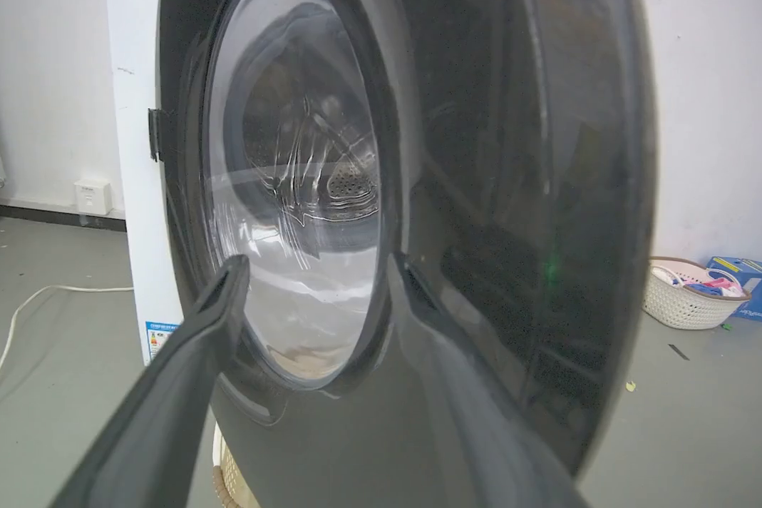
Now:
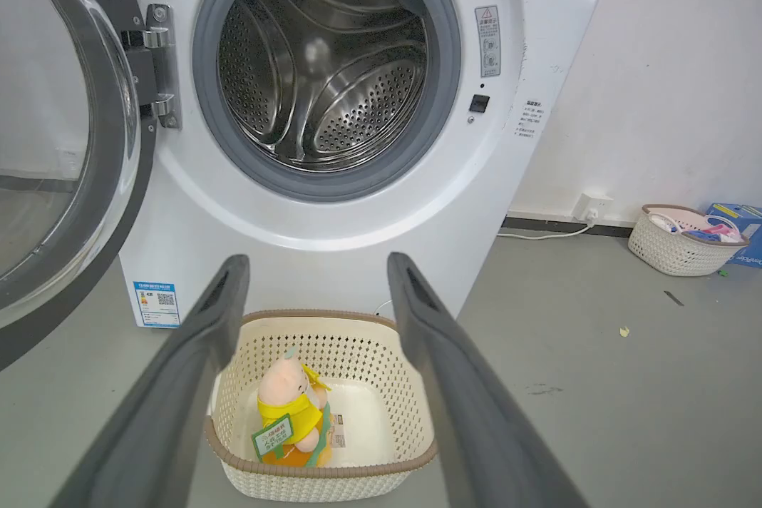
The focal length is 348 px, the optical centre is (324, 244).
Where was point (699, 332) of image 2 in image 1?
[705, 387]
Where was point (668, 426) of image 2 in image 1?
[677, 486]
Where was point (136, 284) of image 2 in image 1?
[148, 324]
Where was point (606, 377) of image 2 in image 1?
[613, 433]
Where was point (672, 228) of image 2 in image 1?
[674, 281]
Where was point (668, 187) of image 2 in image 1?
[668, 240]
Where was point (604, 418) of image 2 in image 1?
[613, 477]
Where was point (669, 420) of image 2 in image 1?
[678, 480]
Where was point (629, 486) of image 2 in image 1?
out of view
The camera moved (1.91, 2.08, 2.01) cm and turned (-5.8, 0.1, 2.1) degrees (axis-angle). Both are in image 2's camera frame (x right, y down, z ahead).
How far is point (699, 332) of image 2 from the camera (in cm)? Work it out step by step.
Same point in image 1: (705, 387)
Lens distortion: too large to triangulate
Estimated depth ≈ 84.9 cm
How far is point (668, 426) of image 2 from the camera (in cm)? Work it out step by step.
Same point in image 1: (677, 486)
Lens distortion: too large to triangulate
Estimated depth ≈ 62.2 cm
